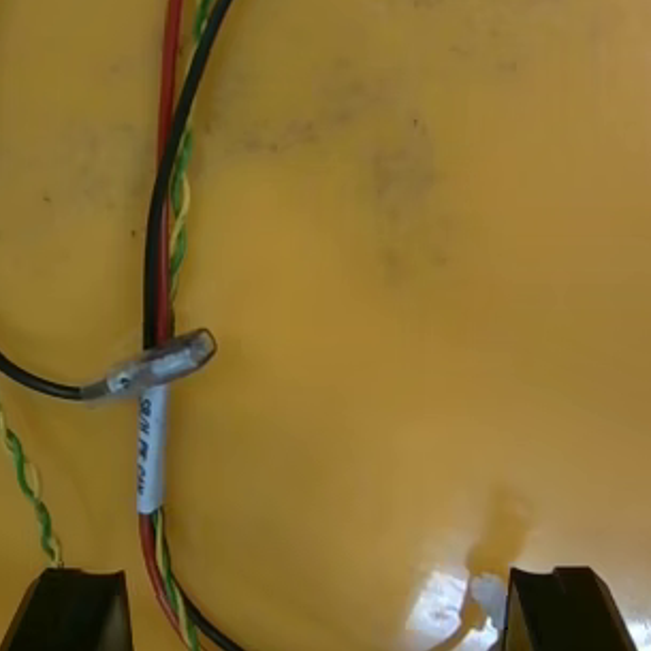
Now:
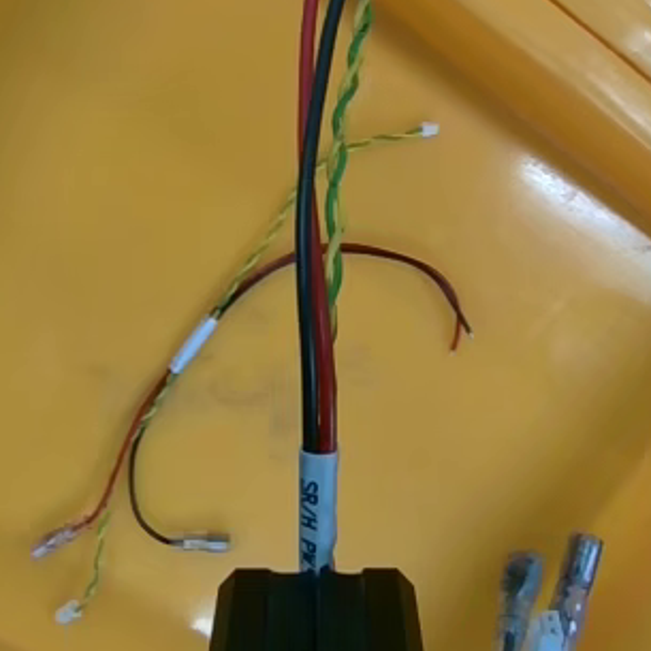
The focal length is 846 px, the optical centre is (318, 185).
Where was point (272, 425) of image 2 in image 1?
[382, 187]
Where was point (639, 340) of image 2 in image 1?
out of view
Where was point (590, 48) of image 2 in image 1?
out of view
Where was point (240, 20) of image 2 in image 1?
out of view
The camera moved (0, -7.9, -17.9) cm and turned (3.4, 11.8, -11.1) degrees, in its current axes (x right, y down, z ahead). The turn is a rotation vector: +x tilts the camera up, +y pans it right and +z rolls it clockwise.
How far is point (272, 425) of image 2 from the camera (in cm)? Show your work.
Match in image 1: (382, 187)
Lens distortion: small
Corrected for the turn = (382, 187) rotated by (-3.4, -11.8, 11.1) degrees = (202, 233)
Shift in y = 233 - 425 = -192 px
Pixels from centre = 233 - 185 = 48 px
Depth = (focal length * move down - pixels from centre * move ahead) / shift = (846 * (-7.9) - 48 * (-17.9)) / (-192) = (-6683.4 - (-859.2)) / (-192) = -5824.2 / (-192) = 30.3 cm
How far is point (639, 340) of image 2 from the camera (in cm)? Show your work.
Match in image 1: out of view, so can't triangulate
Estimated depth: about 31.7 cm
